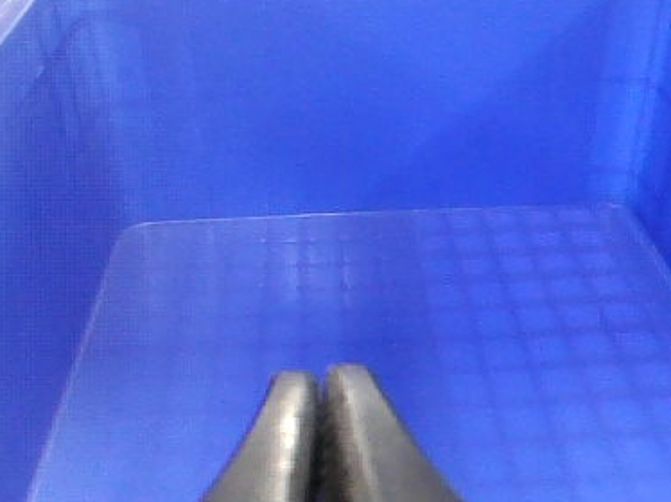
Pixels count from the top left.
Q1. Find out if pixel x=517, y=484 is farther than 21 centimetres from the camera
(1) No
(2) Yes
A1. (2) Yes

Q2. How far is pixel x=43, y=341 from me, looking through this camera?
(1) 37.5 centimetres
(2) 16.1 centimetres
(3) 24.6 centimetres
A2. (1) 37.5 centimetres

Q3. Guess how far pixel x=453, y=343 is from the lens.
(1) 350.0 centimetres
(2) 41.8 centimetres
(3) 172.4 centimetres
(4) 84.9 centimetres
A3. (2) 41.8 centimetres

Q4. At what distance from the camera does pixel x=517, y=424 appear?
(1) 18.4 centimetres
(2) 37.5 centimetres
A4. (2) 37.5 centimetres

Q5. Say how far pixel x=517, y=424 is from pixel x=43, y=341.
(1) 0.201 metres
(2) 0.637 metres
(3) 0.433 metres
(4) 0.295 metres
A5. (1) 0.201 metres

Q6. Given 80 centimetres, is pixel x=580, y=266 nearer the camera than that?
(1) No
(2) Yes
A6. (2) Yes

